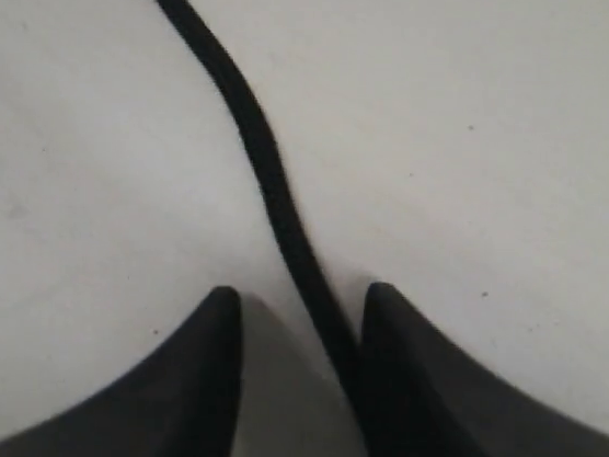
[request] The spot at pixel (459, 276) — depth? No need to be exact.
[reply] approximately 13 centimeters
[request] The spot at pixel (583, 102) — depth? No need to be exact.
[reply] approximately 14 centimeters
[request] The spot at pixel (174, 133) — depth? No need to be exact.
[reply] approximately 14 centimeters
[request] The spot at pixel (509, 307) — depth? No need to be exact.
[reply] approximately 13 centimeters
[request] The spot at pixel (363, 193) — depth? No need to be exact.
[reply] approximately 14 centimeters
